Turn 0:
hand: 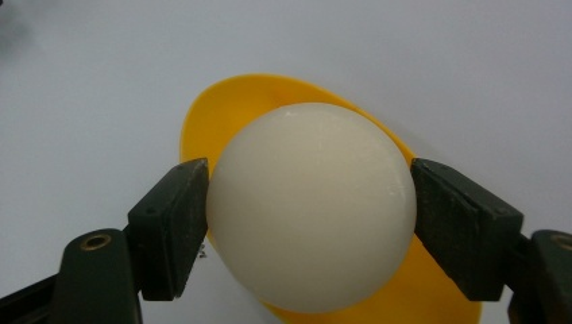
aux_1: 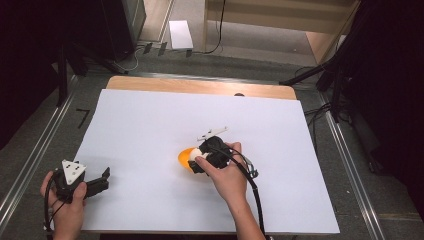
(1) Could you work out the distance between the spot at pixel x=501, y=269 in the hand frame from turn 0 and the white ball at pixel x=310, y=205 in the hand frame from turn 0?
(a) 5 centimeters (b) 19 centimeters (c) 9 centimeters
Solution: (a) 5 centimeters
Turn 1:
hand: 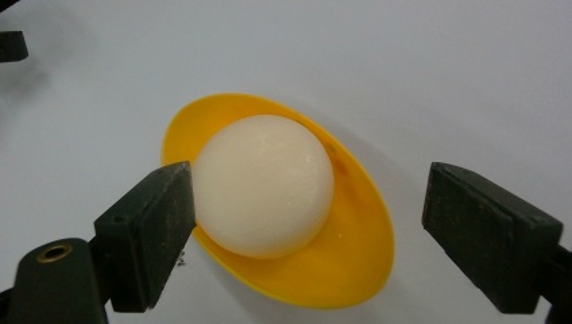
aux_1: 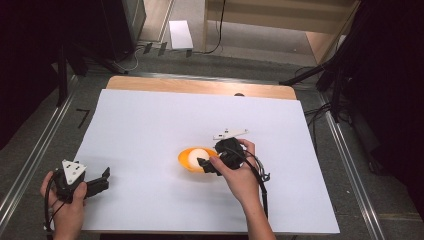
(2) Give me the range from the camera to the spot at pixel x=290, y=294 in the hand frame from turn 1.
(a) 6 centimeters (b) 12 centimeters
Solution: (b) 12 centimeters
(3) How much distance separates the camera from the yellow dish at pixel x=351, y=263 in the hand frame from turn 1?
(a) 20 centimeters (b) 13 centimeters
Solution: (b) 13 centimeters
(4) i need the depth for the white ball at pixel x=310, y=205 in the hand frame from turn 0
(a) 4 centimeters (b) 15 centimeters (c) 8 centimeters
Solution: (c) 8 centimeters
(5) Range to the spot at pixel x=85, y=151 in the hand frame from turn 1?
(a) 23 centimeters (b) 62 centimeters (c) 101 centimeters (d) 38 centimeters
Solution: (a) 23 centimeters
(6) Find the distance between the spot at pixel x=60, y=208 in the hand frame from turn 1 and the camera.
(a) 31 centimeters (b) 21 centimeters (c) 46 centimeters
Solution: (b) 21 centimeters
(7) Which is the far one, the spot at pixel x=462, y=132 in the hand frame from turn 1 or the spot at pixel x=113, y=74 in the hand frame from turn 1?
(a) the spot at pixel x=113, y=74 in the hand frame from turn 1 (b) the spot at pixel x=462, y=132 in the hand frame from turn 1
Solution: (a) the spot at pixel x=113, y=74 in the hand frame from turn 1
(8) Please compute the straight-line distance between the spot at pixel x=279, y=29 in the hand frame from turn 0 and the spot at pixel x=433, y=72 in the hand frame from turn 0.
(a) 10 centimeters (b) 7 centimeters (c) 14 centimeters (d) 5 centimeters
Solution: (a) 10 centimeters
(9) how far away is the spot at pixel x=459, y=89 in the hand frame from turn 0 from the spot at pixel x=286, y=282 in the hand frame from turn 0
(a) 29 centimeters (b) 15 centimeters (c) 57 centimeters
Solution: (b) 15 centimeters
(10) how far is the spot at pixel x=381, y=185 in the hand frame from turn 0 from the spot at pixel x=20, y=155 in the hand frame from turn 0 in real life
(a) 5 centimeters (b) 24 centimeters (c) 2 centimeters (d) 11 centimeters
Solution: (b) 24 centimeters
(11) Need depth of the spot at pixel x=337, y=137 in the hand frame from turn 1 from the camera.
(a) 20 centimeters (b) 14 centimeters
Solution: (a) 20 centimeters
